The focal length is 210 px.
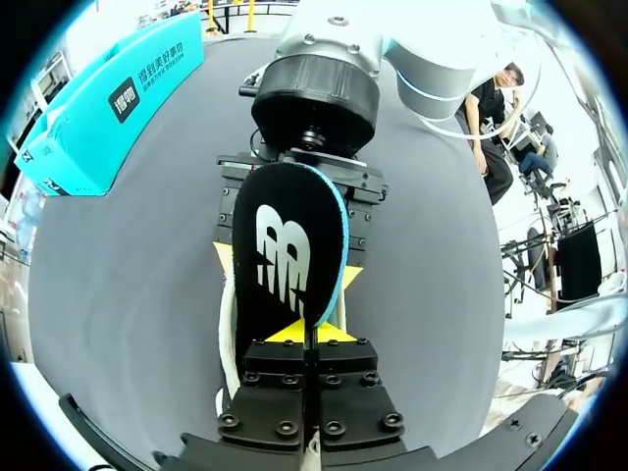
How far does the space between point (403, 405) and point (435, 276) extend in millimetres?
172

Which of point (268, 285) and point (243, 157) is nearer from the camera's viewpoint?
point (268, 285)

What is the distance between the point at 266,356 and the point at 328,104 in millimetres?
107

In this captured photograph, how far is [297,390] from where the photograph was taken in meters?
0.062

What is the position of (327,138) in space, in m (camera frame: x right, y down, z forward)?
(0.009, -0.057, 0.107)

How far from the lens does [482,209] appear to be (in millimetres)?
300

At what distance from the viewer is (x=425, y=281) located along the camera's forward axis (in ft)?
0.746

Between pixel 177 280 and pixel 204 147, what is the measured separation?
17.2 centimetres

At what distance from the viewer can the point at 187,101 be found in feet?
0.831

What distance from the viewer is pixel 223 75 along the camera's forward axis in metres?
0.290

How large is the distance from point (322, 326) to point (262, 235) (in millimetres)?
56

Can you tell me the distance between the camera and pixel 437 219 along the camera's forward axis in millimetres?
262

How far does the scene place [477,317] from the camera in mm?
227

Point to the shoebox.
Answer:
(109,98)

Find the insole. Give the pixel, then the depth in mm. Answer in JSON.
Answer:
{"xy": [286, 255], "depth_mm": 104}

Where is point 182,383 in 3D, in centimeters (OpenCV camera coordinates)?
(-13.4, 14.7, 14.3)

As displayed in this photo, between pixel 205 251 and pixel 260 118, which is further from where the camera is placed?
pixel 205 251

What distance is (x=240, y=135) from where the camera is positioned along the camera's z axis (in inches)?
9.61

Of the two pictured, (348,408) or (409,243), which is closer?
(348,408)
